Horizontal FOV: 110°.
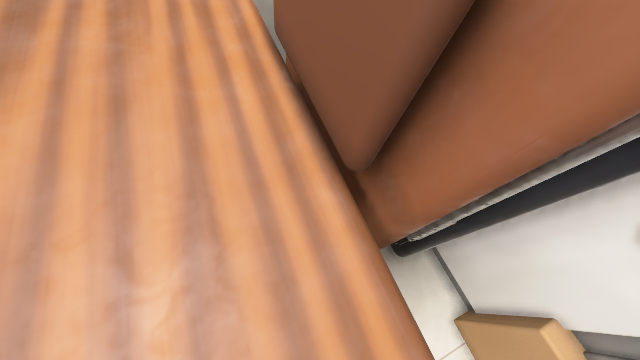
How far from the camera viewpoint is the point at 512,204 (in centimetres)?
45.7

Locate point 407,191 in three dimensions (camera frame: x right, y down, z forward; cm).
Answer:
(8.2, 1.1, 21.1)

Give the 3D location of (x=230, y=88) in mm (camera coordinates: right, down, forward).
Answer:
(-102, -104, 257)

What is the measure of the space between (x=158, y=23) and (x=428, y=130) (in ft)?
1.171

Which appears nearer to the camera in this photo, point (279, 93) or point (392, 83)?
point (392, 83)

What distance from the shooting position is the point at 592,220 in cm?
47.4

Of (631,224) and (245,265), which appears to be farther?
(631,224)

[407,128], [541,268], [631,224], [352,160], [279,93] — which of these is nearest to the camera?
[407,128]

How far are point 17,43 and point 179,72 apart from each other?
0.170 metres

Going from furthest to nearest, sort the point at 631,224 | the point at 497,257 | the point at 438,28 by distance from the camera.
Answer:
1. the point at 497,257
2. the point at 631,224
3. the point at 438,28

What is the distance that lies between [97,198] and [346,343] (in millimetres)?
222

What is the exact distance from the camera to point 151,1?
1.026ft

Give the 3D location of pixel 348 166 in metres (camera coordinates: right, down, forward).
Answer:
(0.028, -0.013, 0.225)

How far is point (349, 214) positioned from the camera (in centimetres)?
20.5

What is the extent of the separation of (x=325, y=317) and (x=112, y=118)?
0.867 feet

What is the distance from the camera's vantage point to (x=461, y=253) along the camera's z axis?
2.700ft

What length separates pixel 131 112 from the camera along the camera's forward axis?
0.733 feet

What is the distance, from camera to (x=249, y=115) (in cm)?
24.3

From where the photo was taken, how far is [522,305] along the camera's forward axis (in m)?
0.666

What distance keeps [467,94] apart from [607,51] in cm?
5.5

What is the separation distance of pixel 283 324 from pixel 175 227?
0.111 m

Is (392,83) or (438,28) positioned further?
(392,83)

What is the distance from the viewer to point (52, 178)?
0.602 ft
